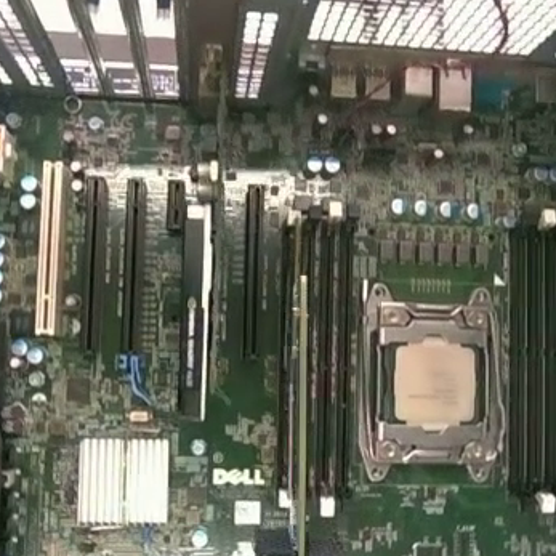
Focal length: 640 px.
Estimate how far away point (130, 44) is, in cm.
27.1
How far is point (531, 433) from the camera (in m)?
0.34
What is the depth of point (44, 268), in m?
0.31
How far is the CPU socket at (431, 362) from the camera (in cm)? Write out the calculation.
Actual span ~ 8.2 cm
Endpoints: (430, 461), (432, 304)
Apparent span = sqrt((432 - 430)**2 + (461 - 304)**2) = 157 px
Depth = focal length * actual span / apparent span = 640 * 8.2 / 157 = 33.4 cm
